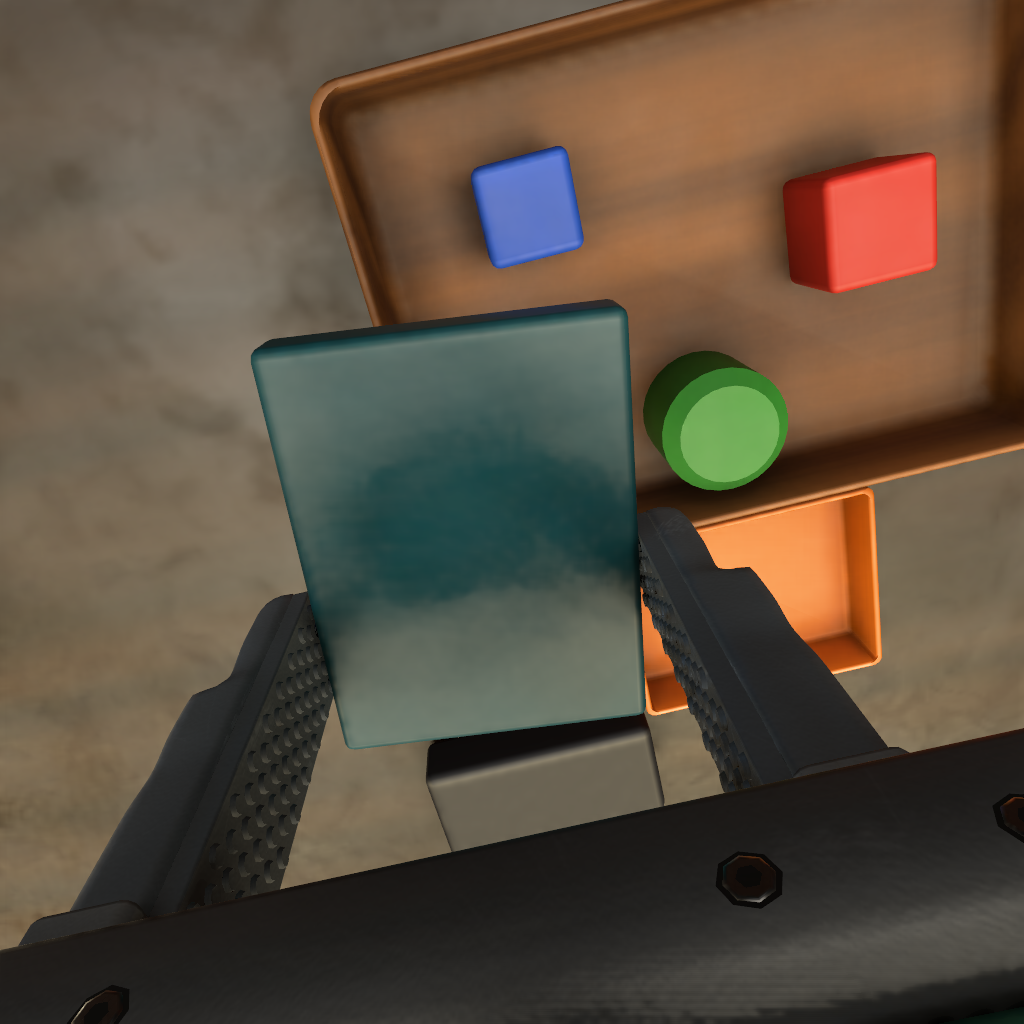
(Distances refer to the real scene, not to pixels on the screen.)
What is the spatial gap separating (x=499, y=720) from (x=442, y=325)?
0.256ft

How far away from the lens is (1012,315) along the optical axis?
266 millimetres

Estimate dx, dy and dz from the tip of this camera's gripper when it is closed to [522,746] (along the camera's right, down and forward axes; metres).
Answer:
(0.011, 0.085, 0.172)

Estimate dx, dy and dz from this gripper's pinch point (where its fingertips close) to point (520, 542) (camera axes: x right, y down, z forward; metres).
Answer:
(0.008, -0.011, -0.017)

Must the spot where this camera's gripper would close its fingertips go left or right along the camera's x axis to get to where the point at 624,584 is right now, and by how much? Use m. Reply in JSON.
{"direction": "right", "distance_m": 0.028}

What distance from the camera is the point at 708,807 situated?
0.061m

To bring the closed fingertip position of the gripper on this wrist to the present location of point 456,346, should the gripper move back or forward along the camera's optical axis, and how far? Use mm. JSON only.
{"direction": "back", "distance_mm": 32}

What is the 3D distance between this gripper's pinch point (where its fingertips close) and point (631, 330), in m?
0.154

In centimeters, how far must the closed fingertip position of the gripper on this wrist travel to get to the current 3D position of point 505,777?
19.5

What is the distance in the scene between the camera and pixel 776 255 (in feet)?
0.866

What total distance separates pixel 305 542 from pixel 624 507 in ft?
0.187

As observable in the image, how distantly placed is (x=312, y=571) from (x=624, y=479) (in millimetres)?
58

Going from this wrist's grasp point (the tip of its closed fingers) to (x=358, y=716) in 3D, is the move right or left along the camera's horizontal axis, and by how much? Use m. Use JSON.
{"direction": "left", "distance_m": 0.024}

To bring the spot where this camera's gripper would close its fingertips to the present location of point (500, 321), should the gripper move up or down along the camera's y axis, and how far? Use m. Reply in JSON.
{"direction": "up", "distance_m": 0.047}

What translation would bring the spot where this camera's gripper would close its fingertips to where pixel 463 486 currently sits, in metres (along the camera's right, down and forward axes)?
(-0.002, -0.021, -0.022)

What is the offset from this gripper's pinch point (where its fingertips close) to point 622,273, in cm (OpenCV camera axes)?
(4.6, -10.1, 11.2)

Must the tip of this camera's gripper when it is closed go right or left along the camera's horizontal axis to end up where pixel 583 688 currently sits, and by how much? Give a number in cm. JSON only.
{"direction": "right", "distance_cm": 2.1}

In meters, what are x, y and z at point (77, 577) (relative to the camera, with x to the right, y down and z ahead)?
(-0.176, 0.026, 0.301)

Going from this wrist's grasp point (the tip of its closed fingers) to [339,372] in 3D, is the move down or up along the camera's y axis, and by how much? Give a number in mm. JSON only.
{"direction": "up", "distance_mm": 39}

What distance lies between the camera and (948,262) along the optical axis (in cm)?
26.8
